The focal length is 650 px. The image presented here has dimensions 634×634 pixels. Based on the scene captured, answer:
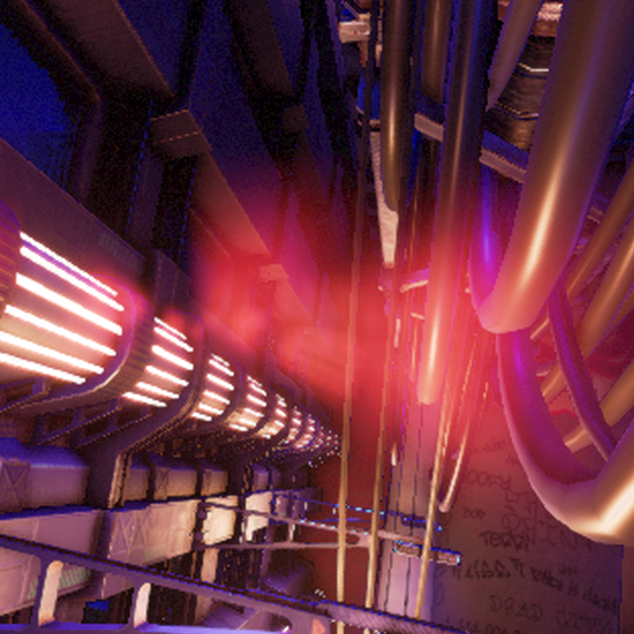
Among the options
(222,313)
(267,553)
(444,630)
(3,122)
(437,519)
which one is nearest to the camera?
(444,630)

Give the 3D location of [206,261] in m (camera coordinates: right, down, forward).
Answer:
(-1.77, -0.86, 9.95)

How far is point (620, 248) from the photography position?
3148 mm

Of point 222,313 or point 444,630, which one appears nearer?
point 444,630

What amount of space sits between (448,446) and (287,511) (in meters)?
5.58

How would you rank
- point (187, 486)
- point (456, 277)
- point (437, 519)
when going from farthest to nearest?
point (437, 519)
point (187, 486)
point (456, 277)

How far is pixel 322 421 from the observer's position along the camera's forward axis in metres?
15.9

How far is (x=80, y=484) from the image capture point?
568 cm

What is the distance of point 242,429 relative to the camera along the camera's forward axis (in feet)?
29.4

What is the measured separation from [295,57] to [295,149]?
6.11 feet

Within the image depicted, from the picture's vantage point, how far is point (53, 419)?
5431 millimetres

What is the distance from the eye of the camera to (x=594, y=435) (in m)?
2.69

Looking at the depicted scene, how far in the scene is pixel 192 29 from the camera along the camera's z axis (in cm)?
663

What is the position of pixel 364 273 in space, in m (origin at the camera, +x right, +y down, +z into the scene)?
(1.38, -1.41, 21.93)

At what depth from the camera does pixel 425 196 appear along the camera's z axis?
8124 millimetres

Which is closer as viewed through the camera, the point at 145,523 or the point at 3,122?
the point at 3,122

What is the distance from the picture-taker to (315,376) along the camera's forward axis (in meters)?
20.9

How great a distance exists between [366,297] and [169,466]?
563 inches

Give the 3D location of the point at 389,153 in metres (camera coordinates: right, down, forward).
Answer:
(0.32, -0.78, 3.24)

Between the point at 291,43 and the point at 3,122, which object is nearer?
the point at 3,122

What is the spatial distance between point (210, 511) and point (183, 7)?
598 cm

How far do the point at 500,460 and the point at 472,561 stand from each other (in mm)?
2722

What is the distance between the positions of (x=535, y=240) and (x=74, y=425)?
4.09 metres
